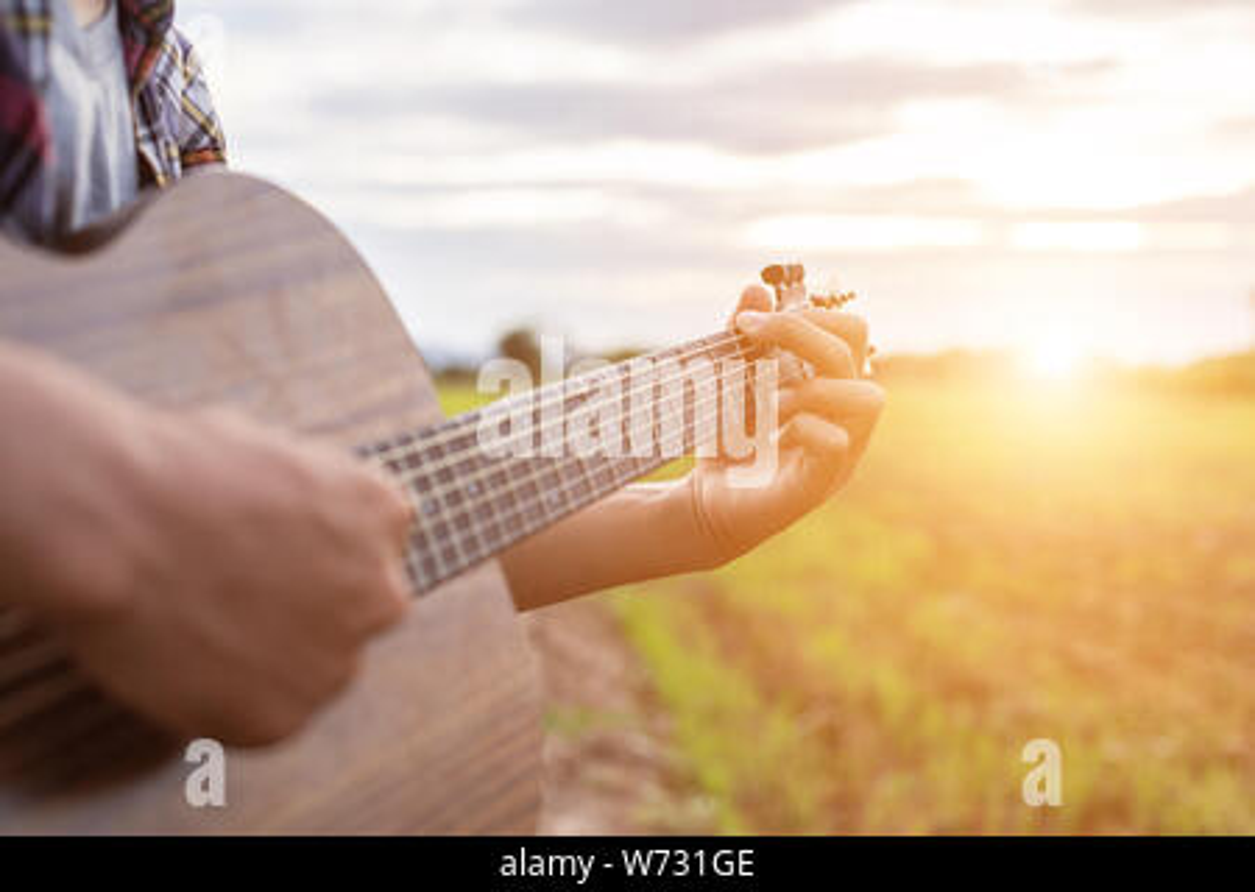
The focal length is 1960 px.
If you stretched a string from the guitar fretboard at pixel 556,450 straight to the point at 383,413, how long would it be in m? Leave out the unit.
0.2
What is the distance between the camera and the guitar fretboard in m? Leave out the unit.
1.6
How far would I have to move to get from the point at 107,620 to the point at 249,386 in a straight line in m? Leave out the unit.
0.3
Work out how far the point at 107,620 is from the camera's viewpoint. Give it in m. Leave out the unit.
1.2
